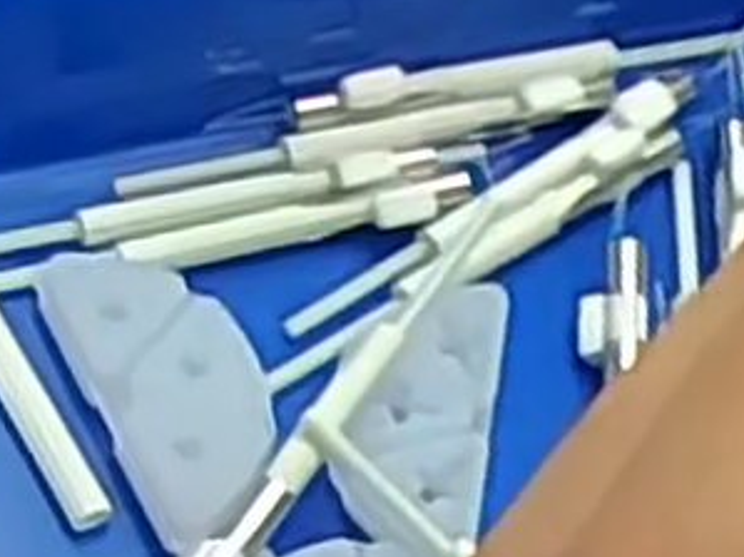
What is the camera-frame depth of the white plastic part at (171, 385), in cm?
22.9
